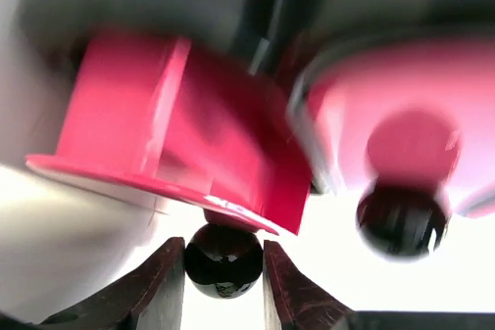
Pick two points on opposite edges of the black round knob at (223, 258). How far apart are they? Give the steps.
True size ≈ 2.7 cm
Endpoints: (218, 296), (228, 228)
Size in the image = √((228 - 218)² + (296 - 228)²) = 69 px
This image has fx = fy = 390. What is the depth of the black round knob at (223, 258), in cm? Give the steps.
Depth = focal length · true size / size in the image = 390 · 2.7 / 69 = 15.3 cm
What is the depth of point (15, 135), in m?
0.095
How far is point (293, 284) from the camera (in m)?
0.096
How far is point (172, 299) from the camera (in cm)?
12.2
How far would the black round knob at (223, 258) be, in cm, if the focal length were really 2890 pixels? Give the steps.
Depth = focal length · true size / size in the image = 2890 · 2.7 / 69 = 113.1 cm
